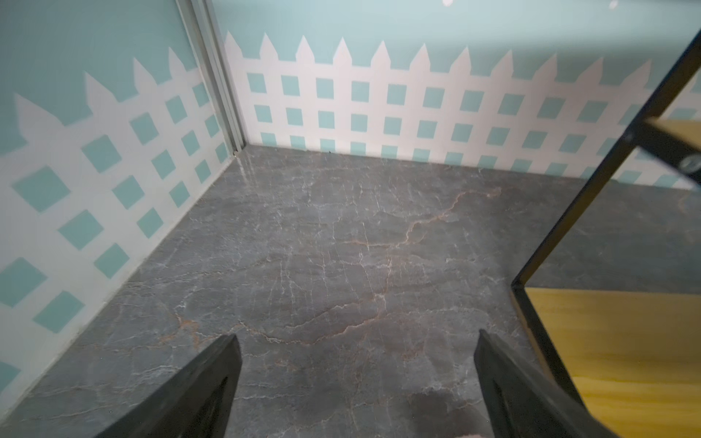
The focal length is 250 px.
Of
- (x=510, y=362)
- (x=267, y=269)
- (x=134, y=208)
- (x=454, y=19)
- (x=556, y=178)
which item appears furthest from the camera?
(x=556, y=178)

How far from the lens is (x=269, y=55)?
1.288ft

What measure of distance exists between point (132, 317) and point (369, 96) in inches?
15.85

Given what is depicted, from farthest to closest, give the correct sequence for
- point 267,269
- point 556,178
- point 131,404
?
1. point 556,178
2. point 267,269
3. point 131,404

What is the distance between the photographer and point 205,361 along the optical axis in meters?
0.082

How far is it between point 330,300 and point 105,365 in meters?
0.187

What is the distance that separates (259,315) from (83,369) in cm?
13.6

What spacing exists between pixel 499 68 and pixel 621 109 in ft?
0.655

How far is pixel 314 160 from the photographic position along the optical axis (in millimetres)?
422

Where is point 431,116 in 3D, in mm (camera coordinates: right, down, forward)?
(133, -152, 415)

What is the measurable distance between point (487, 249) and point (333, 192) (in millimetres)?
213

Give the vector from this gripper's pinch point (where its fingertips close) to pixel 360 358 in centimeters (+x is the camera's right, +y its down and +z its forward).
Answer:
(0.5, 6.5, 11.1)

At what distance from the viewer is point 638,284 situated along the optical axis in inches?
10.36

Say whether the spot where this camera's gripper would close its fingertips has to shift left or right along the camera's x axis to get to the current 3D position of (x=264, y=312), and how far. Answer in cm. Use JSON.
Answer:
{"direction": "left", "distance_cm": 8.4}

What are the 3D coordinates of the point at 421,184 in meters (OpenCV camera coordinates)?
(0.105, -0.040, 0.378)

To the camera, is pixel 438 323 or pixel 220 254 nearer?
pixel 438 323

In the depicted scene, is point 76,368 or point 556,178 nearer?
point 76,368

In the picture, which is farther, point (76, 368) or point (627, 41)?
point (627, 41)

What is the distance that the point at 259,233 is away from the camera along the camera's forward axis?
11.89 inches

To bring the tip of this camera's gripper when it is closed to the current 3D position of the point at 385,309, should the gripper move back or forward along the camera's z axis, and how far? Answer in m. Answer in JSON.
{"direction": "forward", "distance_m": 0.142}

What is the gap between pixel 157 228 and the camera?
0.341m

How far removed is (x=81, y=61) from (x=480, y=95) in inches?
19.27

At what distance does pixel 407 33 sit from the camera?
0.349 m

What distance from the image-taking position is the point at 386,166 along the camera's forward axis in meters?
0.414

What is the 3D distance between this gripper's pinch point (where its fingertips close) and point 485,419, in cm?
15.9

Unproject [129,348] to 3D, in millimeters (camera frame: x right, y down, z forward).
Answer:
(-191, 108, 207)

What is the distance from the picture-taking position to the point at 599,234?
0.314 metres
